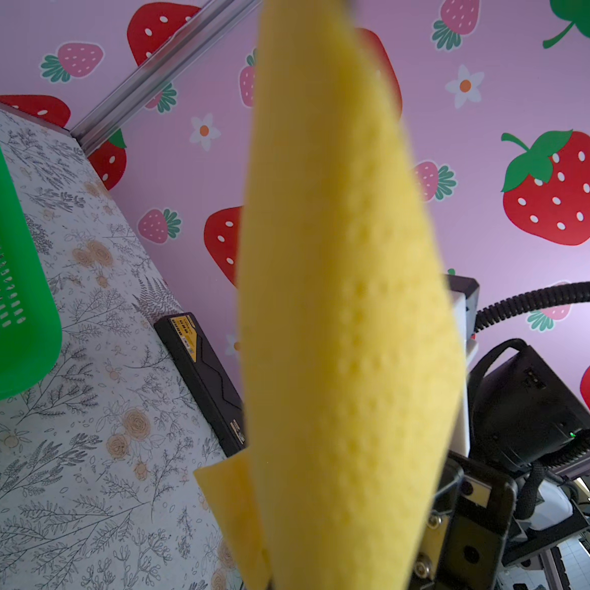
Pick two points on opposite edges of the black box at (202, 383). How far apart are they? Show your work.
Real size ~ 7.3 cm
Edges: (189, 390), (225, 371)
Size in pixels = sqrt((225 - 189)**2 + (390 - 371)**2) = 41 px
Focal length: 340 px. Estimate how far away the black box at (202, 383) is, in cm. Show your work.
Depth = focal length * real size / size in pixels = 340 * 7.3 / 41 = 60.5 cm
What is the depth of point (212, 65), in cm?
63.0
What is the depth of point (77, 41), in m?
0.519
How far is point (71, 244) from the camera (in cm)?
48.6
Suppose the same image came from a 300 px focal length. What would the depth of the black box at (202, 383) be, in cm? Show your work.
Depth = focal length * real size / size in pixels = 300 * 7.3 / 41 = 53.4 cm
